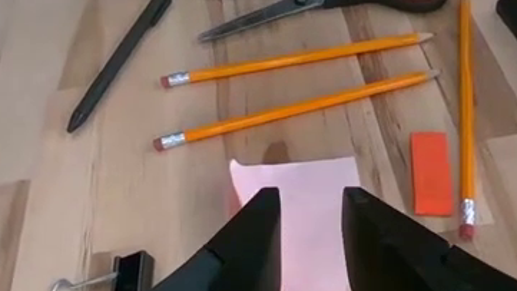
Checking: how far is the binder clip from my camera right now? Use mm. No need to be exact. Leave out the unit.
241

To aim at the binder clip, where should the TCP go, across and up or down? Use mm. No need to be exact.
left by 92; down by 105

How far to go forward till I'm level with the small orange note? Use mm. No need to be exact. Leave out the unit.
137

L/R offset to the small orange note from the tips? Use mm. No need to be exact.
right by 79

